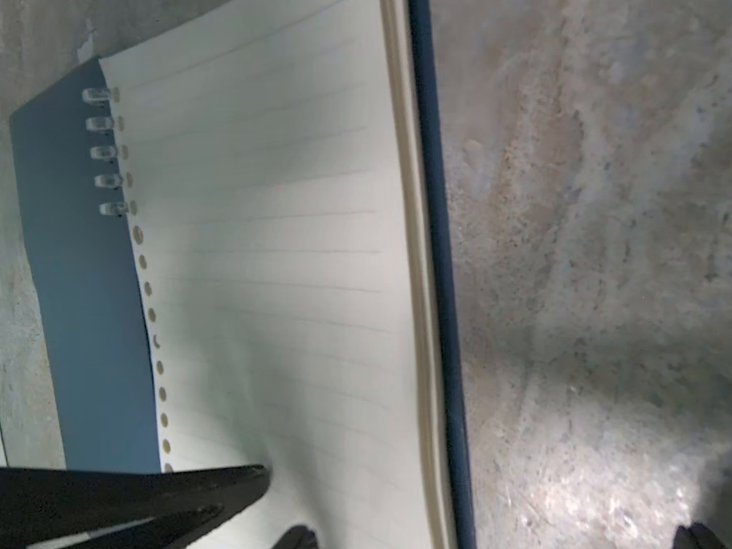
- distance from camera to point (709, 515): 3.7 inches.
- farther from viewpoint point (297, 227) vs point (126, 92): Point (126, 92).
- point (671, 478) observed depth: 3.8 inches.
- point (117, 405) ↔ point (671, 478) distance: 9.6 inches.
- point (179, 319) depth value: 8.9 inches.
